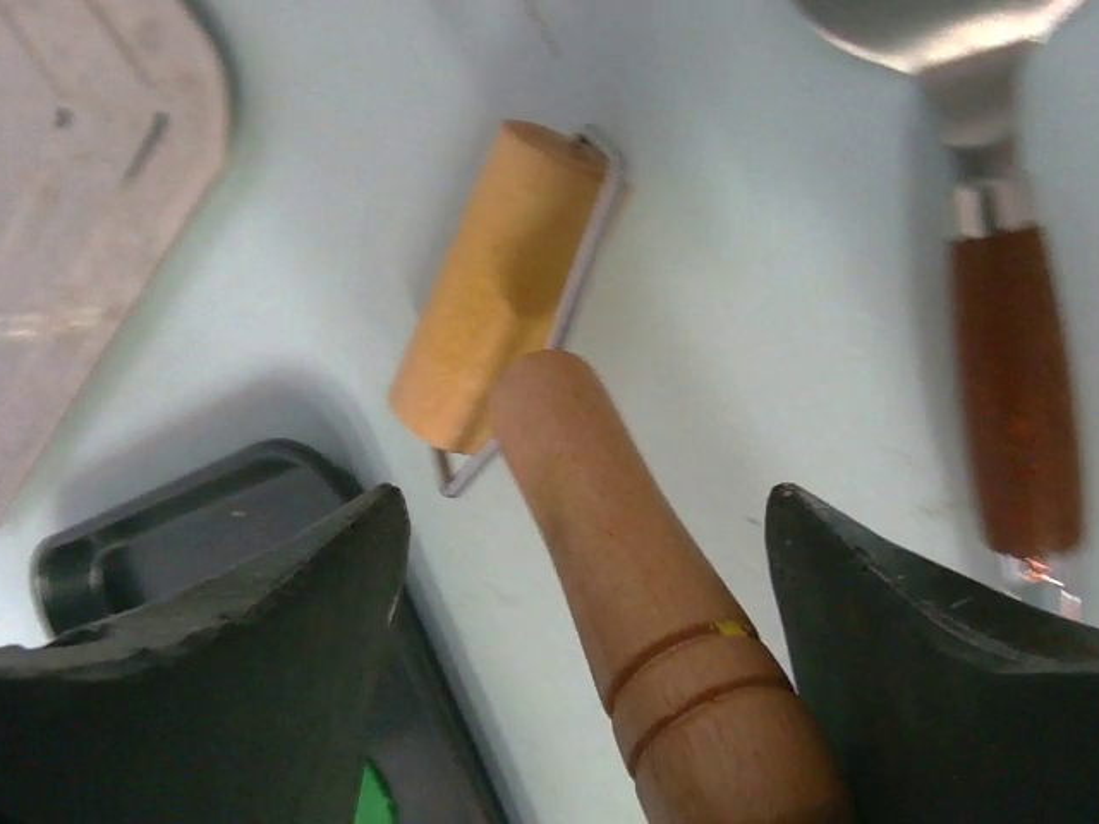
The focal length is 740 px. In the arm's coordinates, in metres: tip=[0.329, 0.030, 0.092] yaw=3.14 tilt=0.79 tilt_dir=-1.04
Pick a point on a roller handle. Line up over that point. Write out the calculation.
Roller handle: at (636, 584)
Spot straight below the gripper: (584, 501)
Error right in the picture ≈ 0.023 m
Error up in the picture ≈ -0.002 m
Picture right, in the arm's axes = (cos(yaw), sin(yaw)) = (cos(3.14), sin(3.14)) = (-1.000, 0.002)
Picture up, in the arm's axes = (-sin(yaw), cos(yaw)) = (-0.002, -1.000)
Move = error right × picture right + error up × picture up = 0.023 × (-1.000, 0.002) + (-0.002) × (-0.002, -1.000) = (-0.023, 0.002) m
Target = tip + move = (0.329, 0.030) + (-0.023, 0.002) = (0.306, 0.032) m
Distance to move = √((-0.023)² + 0.002²) = 0.023 m
Lined up already (within 0.02 m)? 0.023 ≥ 0.02, so no
